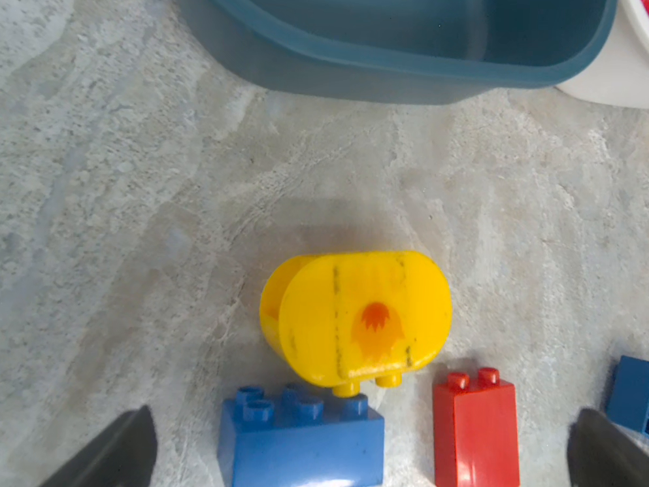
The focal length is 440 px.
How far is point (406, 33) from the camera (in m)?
0.20
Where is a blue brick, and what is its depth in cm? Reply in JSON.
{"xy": [303, 449], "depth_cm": 13.2}
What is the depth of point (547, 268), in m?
0.22
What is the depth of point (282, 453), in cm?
13.0
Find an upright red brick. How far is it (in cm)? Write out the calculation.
Pixel: (478, 435)
Edge pixels: (434, 438), (518, 435)
Apparent size = √((518 - 434)² + (438 - 435)²) = 84 px
Real size ≈ 3.5 cm
Distance = focal length · real size / apparent size = 440 · 3.5 / 84 = 18.3 cm
